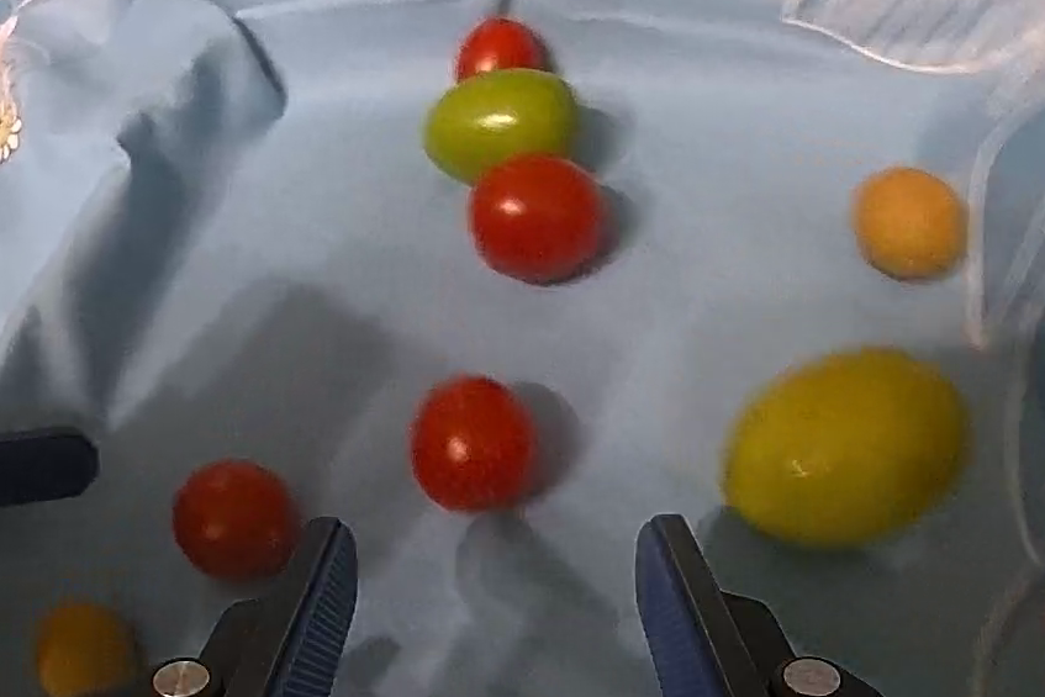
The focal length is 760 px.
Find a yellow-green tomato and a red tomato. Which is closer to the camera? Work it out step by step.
Yellow-green tomato: at (489, 119), depth: about 18.6 cm
Red tomato: at (475, 431), depth: about 14.5 cm
Compare the depths: 14.5 < 18.6
Closer: red tomato
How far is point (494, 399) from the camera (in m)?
0.148
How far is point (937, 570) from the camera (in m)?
0.124
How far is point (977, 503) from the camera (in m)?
0.128
